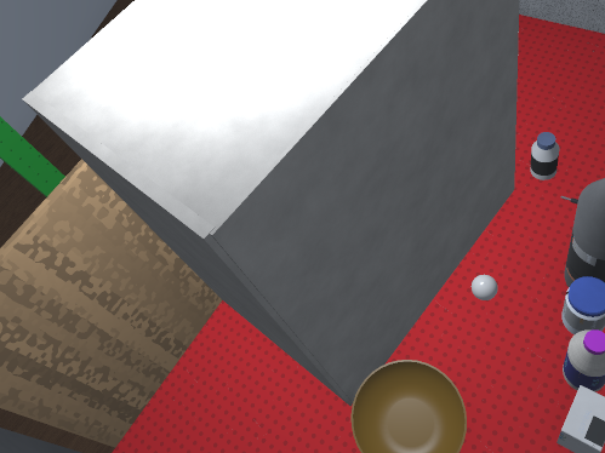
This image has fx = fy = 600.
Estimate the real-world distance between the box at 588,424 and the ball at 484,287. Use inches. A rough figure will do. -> Approximately 10 inches.
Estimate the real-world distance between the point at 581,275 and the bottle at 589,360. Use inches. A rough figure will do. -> Approximately 6 inches.
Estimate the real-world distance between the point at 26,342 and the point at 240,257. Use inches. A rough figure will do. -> Approximately 25 inches.
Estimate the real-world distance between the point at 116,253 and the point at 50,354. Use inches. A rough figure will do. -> Approximately 8 inches.
